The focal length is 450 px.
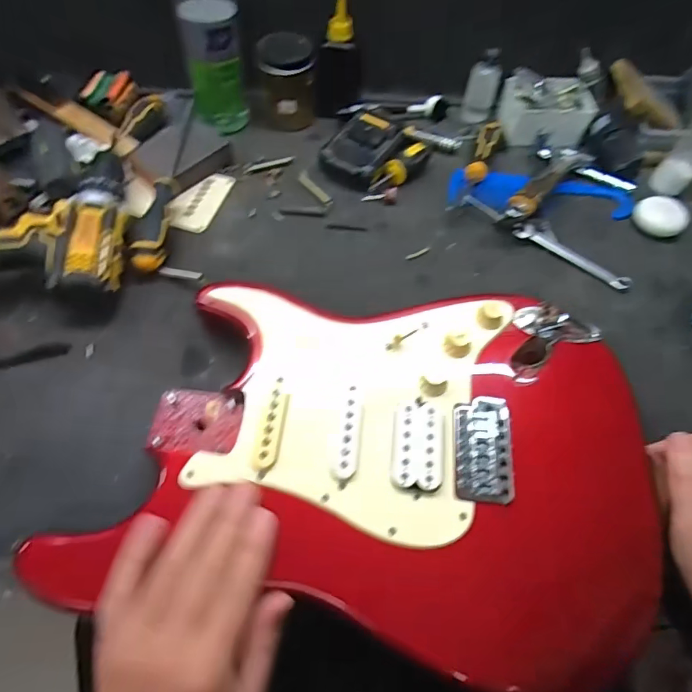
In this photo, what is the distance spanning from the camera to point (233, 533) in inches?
12.03

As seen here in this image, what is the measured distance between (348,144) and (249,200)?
0.14 m

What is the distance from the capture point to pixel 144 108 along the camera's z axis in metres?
0.57

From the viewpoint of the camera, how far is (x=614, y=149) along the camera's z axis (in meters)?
0.59

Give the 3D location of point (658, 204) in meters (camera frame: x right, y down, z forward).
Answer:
(0.367, -0.166, 0.534)

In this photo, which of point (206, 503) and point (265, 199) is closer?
point (206, 503)

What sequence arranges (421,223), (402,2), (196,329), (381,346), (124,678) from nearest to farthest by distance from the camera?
1. (124,678)
2. (381,346)
3. (196,329)
4. (421,223)
5. (402,2)

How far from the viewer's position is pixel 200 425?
1.231ft

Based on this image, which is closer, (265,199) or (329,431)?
(329,431)

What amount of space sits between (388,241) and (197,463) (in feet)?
1.04

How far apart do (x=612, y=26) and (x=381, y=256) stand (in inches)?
16.83

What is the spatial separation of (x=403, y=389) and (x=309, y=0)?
0.55 metres

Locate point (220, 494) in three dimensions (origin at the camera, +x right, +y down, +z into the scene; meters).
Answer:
(-0.089, 0.105, 0.320)

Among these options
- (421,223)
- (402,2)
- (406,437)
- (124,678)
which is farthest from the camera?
(402,2)

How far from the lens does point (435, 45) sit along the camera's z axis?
0.63 m

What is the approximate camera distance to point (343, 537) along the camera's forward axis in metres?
0.32

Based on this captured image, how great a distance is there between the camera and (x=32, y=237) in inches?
16.94

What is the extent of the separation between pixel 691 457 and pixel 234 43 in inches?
23.92

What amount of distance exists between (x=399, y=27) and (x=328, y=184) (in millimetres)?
270

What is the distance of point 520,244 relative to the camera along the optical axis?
518 mm

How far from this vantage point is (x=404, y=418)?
0.36m

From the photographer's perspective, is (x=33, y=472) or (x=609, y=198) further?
(x=609, y=198)

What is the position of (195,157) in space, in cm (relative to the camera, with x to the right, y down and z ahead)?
(-17.2, -21.7, 52.1)
